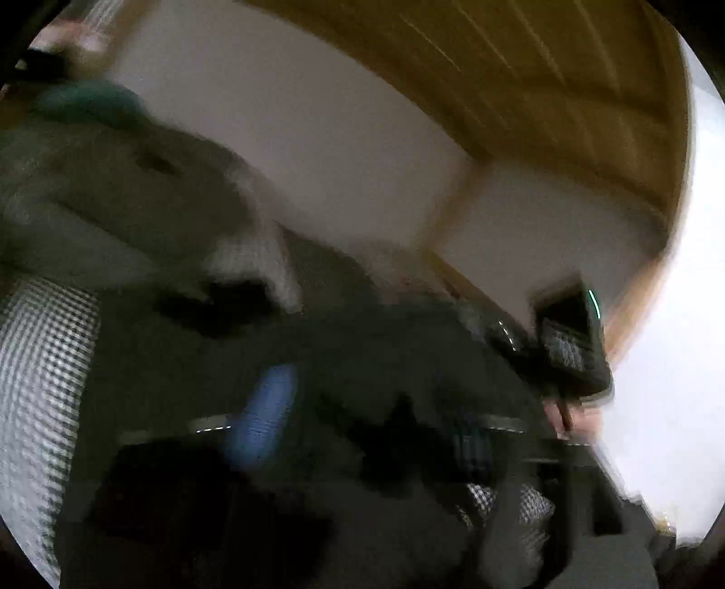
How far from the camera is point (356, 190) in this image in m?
1.278

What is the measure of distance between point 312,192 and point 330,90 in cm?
49.4

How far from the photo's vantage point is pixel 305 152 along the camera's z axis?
1085 millimetres

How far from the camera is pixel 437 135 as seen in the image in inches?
49.30

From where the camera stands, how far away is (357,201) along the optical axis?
1.309 metres

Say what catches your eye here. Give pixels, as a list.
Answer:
- checked sheet [41,385]

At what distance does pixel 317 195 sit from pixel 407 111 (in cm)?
62.4

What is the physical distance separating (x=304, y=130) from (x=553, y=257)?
1.247 meters

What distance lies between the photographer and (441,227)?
157.6cm

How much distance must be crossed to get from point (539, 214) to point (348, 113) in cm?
103.5

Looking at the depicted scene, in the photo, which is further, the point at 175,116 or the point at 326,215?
the point at 326,215

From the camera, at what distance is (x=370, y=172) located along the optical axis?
125.3 cm

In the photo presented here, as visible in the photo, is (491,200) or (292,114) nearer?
(292,114)

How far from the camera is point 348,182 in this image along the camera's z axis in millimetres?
1241

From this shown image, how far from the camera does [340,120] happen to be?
3.458ft

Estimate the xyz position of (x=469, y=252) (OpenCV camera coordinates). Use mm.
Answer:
(613, -267, 1434)

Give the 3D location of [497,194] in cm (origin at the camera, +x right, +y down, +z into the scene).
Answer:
(77.9, -59.3, 133.7)
